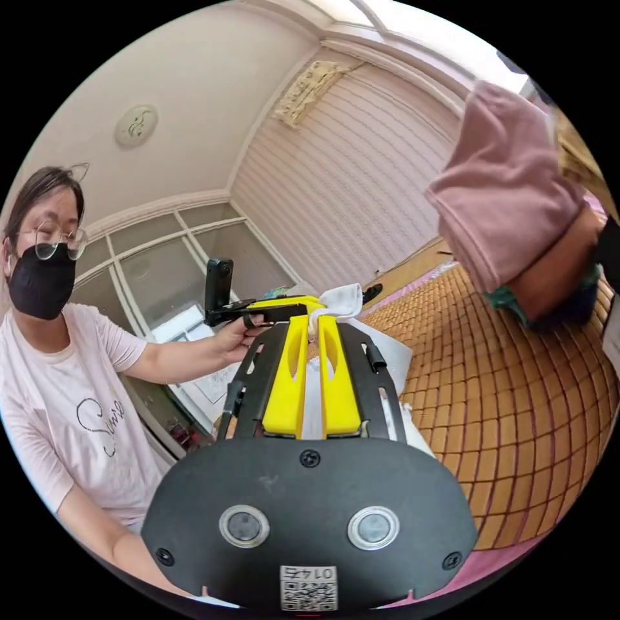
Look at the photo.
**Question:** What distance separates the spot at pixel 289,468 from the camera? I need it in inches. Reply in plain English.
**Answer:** Seen from the camera, the spot at pixel 289,468 lies at a depth of 1.6 in.

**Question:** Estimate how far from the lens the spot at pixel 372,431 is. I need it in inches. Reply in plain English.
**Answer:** The spot at pixel 372,431 lies at roughly 2.2 in from the camera.

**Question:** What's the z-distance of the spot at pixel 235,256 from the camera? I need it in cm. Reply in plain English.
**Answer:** The spot at pixel 235,256 is at a depth of 254.8 cm.

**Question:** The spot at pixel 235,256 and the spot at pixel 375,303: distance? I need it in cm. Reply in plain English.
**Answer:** The straight-line distance between the spot at pixel 235,256 and the spot at pixel 375,303 is 221.4 cm.

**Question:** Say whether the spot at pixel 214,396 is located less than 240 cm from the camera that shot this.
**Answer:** Yes

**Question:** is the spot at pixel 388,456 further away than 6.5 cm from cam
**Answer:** No

